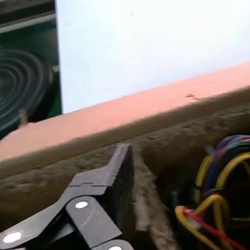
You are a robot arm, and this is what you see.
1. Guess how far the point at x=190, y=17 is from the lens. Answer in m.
0.590 m
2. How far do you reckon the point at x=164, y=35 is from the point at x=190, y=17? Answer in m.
0.062 m
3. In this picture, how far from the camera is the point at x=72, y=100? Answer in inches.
22.0 in
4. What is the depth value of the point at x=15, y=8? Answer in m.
1.266 m
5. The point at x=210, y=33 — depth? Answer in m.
0.556 m
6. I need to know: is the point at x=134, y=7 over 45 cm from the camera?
Yes
